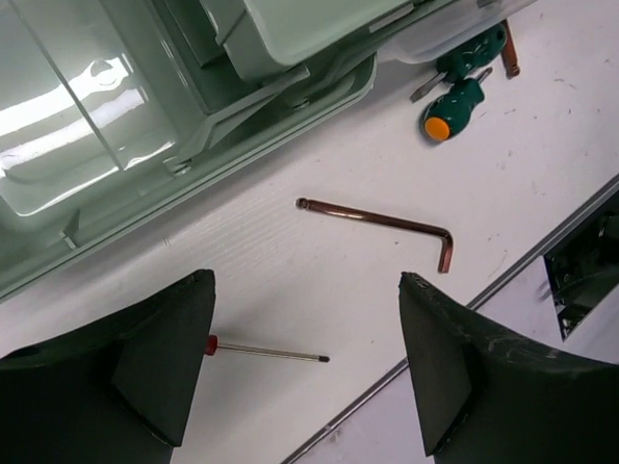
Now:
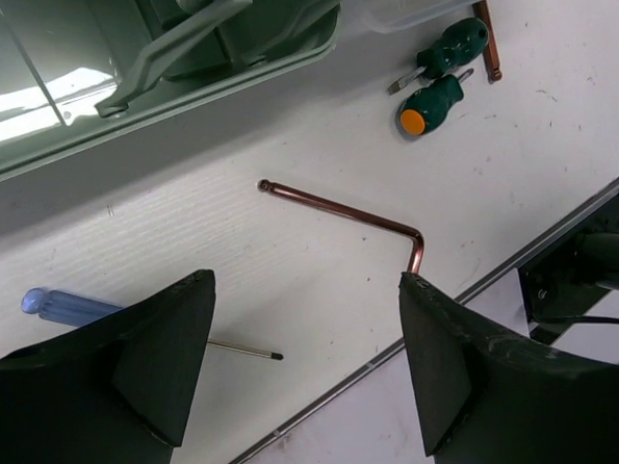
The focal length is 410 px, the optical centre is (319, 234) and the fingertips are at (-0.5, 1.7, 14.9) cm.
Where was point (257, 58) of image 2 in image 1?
[301, 102]
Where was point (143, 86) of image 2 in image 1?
[208, 147]
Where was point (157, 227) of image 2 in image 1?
[209, 252]
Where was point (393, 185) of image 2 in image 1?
[421, 189]
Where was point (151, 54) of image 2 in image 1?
[217, 122]
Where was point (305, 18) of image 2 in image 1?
[345, 65]
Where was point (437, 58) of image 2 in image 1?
[457, 64]
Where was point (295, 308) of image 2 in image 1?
[336, 314]
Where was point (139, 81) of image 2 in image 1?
[206, 144]
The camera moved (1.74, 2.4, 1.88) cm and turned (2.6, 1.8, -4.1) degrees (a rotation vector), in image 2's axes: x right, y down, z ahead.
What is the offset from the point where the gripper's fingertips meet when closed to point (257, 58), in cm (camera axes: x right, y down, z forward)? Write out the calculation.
Match in image 1: (301, 102)
Lens distortion: small
Corrected for the turn = (301, 102) rotated by (-2.6, -1.8, 4.1) degrees = (297, 121)
Shift in y = 121 - 58 = 63 px
Pixels from centre = 121 - 234 = -113 px
Depth = (focal length · move down - pixels from centre · move ahead) / shift = (410 · 2.4 - (-113) · 1.88) / 63 = (984 - (-212.44)) / 63 = 1196.44 / 63 = 19.0 cm
Right of the camera = (x - centre x) · depth / focal length = (257 - 319) · 19.0 / 410 = -2.9 cm
Down from the camera = (y - centre y) · depth / focal length = (58 - 234) · 19.0 / 410 = -8.2 cm
From the fingertips = (right, down, depth) - fingertips = (-2.9, -8.2, 19.0) - (-0.5, 1.7, 14.9) = (-2.4, -9.9, 4.1) cm
Between the fingers? no
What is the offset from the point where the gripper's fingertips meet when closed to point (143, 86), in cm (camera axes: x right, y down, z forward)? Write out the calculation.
Match in image 1: (208, 147)
Lens distortion: small
Corrected for the turn = (208, 147) rotated by (-2.6, -1.8, 4.1) degrees = (201, 157)
Shift in y = 157 - 86 = 71 px
Pixels from centre = 157 - 234 = -77 px
Depth = (focal length · move down - pixels from centre · move ahead) / shift = (410 · 2.4 - (-77) · 1.88) / 71 = (984 - (-144.76)) / 71 = 1128.76 / 71 = 15.9 cm
Right of the camera = (x - centre x) · depth / focal length = (143 - 319) · 15.9 / 410 = -6.8 cm
Down from the camera = (y - centre y) · depth / focal length = (86 - 234) · 15.9 / 410 = -5.7 cm
From the fingertips = (right, down, depth) - fingertips = (-6.8, -5.7, 15.9) - (-0.5, 1.7, 14.9) = (-6.3, -7.4, 1.0) cm
Between the fingers? no
